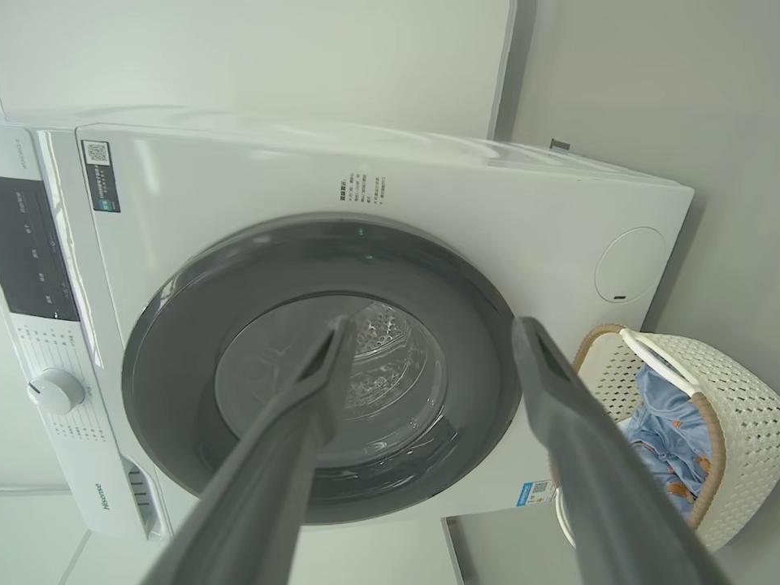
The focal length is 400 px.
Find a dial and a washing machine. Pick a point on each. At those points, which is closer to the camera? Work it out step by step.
Dial: at (57, 391), depth ≈ 43.5 cm
Washing machine: at (190, 230), depth ≈ 39.3 cm
Depths: 39.3 < 43.5
Closer to the camera: washing machine
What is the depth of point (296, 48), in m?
0.87
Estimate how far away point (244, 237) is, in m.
0.38
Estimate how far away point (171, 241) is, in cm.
39.4
